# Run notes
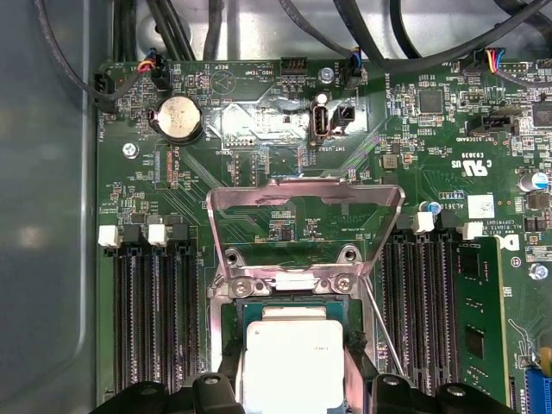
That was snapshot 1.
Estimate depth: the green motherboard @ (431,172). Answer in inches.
About 6.6in from the camera.
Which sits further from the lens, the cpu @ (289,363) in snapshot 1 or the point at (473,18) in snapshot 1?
The point at (473,18) in snapshot 1 is the farther one.
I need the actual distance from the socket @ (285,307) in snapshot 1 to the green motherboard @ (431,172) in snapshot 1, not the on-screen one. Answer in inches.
It comes to 3.8in.
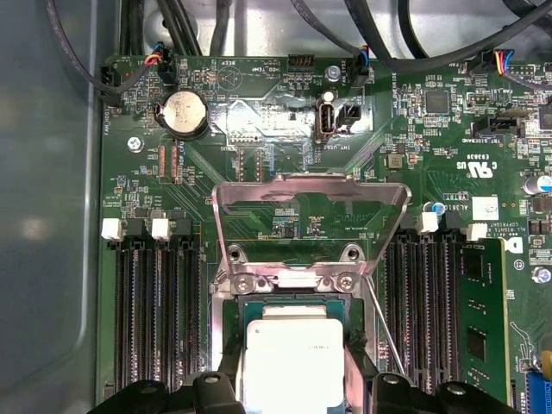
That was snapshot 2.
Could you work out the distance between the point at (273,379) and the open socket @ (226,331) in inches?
It comes to 1.2in.
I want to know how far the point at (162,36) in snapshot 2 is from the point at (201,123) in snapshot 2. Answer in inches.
About 2.5in apart.
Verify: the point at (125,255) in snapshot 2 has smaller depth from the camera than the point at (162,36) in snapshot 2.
yes
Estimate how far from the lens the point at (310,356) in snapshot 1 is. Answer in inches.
5.5in from the camera.
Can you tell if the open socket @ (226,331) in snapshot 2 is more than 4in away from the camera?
yes
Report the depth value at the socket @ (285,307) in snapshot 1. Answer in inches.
I'd say 6.0in.
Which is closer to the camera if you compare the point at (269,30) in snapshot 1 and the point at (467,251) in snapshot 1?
The point at (467,251) in snapshot 1.
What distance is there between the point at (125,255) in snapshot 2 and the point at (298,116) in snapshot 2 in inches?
4.1in
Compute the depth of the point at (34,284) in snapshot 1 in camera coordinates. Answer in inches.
The point at (34,284) in snapshot 1 sits about 4.7in away.
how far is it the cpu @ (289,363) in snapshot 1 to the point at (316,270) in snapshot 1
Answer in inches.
~1.6in
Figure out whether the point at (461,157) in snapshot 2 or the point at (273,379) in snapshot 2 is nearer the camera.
The point at (273,379) in snapshot 2 is nearer the lens.
